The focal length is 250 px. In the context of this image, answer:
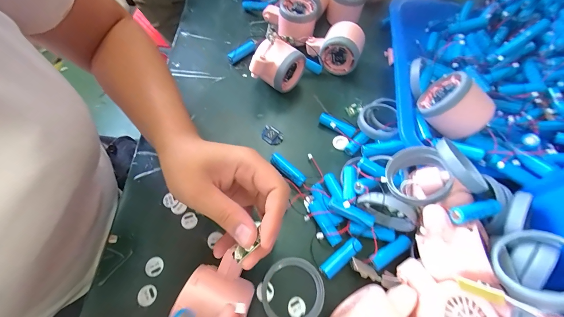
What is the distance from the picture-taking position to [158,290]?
0.240 m

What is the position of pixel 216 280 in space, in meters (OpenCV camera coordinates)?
(-0.053, 0.099, 0.205)

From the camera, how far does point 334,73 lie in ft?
1.277

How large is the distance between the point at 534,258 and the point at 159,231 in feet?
1.119

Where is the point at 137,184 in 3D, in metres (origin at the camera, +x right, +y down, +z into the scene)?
(-0.163, 0.030, 0.286)

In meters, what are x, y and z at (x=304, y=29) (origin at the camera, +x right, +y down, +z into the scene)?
(0.034, -0.194, 0.383)

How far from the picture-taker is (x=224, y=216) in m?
0.178

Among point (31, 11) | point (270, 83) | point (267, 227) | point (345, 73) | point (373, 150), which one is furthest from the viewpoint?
point (345, 73)

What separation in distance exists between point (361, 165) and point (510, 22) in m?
0.344

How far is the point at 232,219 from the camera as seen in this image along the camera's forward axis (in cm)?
17.6

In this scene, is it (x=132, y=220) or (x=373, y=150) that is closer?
(x=132, y=220)

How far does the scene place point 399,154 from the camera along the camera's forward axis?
277 millimetres

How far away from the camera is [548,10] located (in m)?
0.364

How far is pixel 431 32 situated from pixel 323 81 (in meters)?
0.220

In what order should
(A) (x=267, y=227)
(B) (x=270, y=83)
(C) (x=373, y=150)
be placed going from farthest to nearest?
(B) (x=270, y=83) > (C) (x=373, y=150) > (A) (x=267, y=227)

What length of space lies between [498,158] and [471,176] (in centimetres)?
6.2

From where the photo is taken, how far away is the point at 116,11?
0.883 ft

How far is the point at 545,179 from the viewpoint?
0.811ft

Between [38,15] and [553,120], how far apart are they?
578 millimetres

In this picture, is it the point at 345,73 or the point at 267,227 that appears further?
the point at 345,73

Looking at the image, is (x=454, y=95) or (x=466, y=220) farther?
(x=454, y=95)

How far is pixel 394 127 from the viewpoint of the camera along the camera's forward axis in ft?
1.091

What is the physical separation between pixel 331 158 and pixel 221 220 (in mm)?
185
